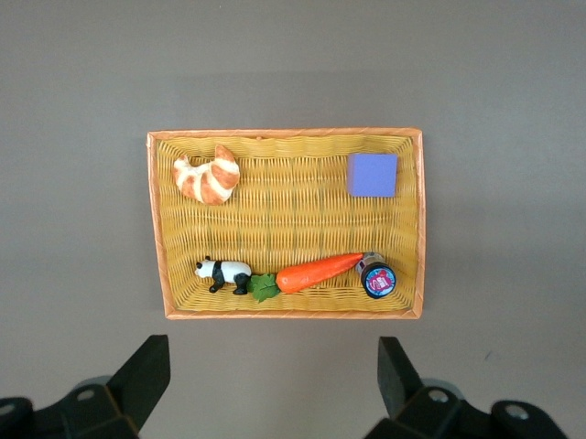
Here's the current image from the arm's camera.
The image puts the surface at (171, 189) at a depth of 21.7 inches.
The camera sees the surface at (410, 372) at a depth of 4.7 inches.
The surface at (31, 244) sits 23.4 inches from the camera.
The surface at (274, 168) appears at a camera distance of 22.4 inches.
From where the picture was taken, the surface at (145, 216) is about 23.1 inches away.
